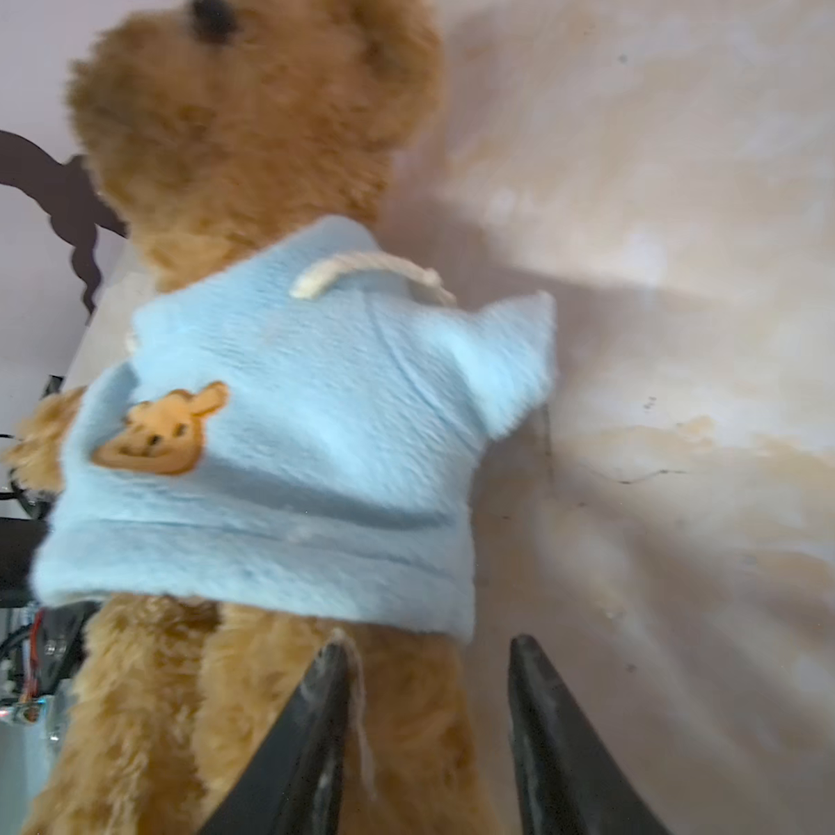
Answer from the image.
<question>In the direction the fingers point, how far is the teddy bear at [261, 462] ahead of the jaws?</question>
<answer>around 3.1 centimeters</answer>
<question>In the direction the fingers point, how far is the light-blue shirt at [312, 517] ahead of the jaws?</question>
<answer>around 1.9 centimeters</answer>
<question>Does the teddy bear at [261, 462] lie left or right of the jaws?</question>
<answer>left</answer>
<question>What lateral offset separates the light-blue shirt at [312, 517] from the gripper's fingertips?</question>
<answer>left: 2.3 centimeters</answer>
